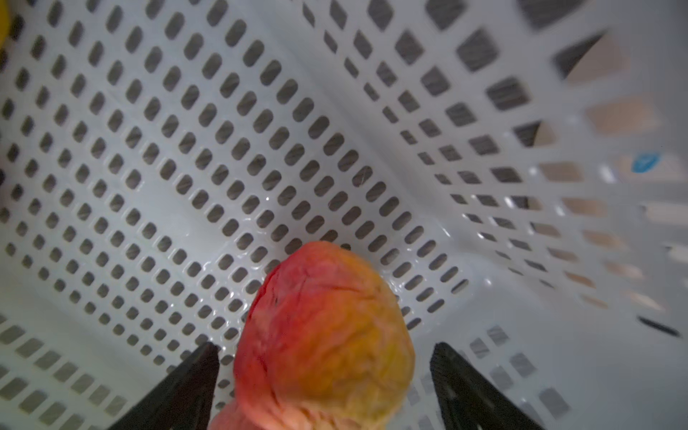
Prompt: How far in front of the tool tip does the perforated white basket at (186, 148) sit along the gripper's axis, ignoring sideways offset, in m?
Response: 0.048

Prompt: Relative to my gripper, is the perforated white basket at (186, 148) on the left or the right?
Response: left

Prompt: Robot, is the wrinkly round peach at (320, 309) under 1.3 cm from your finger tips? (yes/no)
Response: no

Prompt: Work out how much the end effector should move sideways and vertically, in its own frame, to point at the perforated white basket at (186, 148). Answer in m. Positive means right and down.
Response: [-0.067, -0.065]

